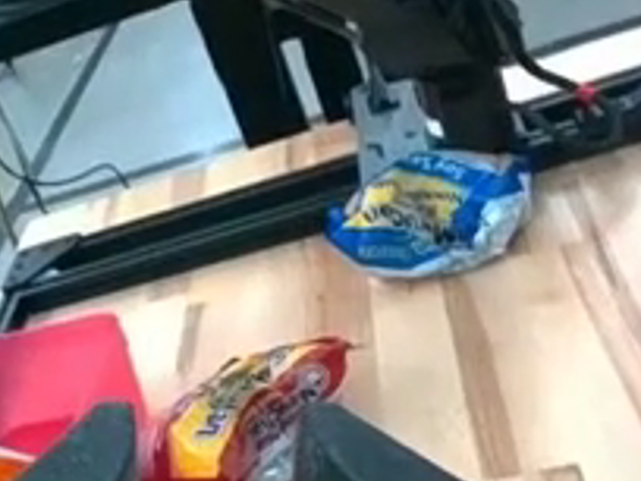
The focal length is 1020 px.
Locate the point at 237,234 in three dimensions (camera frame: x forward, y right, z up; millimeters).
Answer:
(762, -64, 4)

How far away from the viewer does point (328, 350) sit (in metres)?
0.55

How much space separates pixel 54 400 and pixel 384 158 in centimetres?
29.3

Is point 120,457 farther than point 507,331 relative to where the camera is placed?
No

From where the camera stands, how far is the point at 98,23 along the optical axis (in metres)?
1.12

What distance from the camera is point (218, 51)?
1130 mm

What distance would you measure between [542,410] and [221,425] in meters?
0.16

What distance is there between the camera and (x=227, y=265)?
29.63 inches

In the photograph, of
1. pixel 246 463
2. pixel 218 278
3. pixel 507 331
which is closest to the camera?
pixel 246 463

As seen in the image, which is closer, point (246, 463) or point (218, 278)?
point (246, 463)

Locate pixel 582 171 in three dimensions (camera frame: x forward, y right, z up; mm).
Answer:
(716, 167, 45)

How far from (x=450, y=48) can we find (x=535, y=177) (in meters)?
0.11

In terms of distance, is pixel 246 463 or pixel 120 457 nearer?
pixel 120 457

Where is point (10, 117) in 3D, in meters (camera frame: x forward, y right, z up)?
(3.869, -1.215, 0.484)

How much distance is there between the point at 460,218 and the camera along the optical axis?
2.176 ft

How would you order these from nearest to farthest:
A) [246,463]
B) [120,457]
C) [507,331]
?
1. [120,457]
2. [246,463]
3. [507,331]

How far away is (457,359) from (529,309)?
54 mm

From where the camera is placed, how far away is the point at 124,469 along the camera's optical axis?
8.5 cm

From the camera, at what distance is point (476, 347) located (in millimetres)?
592

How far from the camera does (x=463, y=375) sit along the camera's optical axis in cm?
57.4

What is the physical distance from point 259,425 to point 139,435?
0.08 meters

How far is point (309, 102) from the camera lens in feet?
3.80

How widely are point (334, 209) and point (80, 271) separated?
212 mm
